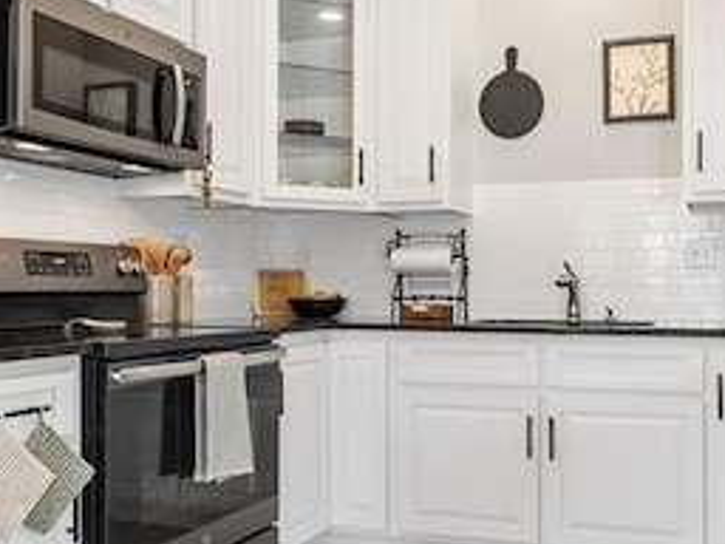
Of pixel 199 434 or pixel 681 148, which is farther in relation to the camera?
pixel 681 148

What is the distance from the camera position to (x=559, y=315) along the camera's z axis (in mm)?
3474

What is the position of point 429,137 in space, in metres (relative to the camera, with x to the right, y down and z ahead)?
(0.29, -0.54, 3.43)

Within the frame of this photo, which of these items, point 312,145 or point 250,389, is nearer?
point 250,389

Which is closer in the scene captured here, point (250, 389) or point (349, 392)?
point (250, 389)

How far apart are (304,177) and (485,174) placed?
0.79 meters

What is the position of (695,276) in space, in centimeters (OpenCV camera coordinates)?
(134, 2, 324)

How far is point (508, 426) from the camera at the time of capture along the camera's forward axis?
9.76ft

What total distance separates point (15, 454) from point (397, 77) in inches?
84.8

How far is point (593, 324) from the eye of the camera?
324 centimetres

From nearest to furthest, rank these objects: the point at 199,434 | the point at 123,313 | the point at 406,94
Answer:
1. the point at 199,434
2. the point at 123,313
3. the point at 406,94

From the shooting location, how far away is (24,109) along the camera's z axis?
2326 millimetres

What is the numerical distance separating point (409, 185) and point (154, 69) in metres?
1.11

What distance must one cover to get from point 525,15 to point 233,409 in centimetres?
218

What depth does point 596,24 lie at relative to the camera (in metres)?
3.51

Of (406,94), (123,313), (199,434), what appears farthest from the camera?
(406,94)

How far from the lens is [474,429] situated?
303 cm

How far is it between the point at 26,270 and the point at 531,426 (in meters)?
1.66

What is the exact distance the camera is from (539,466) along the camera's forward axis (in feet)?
9.58

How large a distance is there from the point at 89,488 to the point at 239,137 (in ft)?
5.03

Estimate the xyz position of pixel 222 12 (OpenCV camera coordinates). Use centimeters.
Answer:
(-48, -93, 320)

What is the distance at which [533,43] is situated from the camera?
363 cm

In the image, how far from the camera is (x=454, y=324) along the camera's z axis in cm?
328
